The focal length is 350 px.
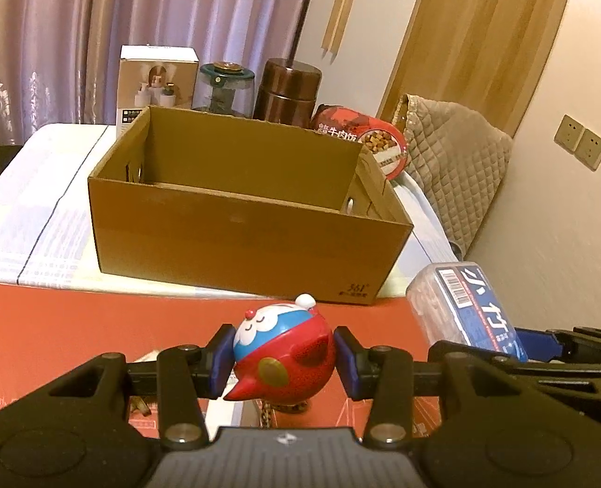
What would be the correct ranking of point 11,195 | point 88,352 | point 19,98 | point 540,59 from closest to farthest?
point 88,352 → point 11,195 → point 540,59 → point 19,98

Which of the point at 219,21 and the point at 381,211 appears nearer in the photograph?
the point at 381,211

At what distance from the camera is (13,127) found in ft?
3.833

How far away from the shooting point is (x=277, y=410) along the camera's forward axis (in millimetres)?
296

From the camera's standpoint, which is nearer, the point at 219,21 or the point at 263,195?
the point at 263,195

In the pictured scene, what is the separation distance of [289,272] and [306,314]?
24.4cm

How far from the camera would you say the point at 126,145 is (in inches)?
14.25

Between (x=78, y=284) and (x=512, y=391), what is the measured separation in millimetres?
399

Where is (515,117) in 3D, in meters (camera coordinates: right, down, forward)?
(0.653, -0.384, 0.862)

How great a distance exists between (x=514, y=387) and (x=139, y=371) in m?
0.103

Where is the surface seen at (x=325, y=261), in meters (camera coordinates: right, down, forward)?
(0.027, 0.019, 0.375)

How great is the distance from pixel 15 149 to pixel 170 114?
4.546 ft

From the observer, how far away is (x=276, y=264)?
369mm

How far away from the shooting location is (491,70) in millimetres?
741

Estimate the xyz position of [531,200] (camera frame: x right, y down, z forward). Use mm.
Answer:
(683, -130, 864)

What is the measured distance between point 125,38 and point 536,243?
1.634m

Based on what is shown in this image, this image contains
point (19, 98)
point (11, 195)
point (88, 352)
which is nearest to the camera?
point (88, 352)

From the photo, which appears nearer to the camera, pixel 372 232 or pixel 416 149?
pixel 372 232

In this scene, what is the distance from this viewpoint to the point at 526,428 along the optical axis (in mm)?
52

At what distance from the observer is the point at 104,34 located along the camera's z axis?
1.024 meters

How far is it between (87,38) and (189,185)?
1.140 m

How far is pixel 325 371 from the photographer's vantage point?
0.129 m

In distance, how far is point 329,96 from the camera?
1.014 meters
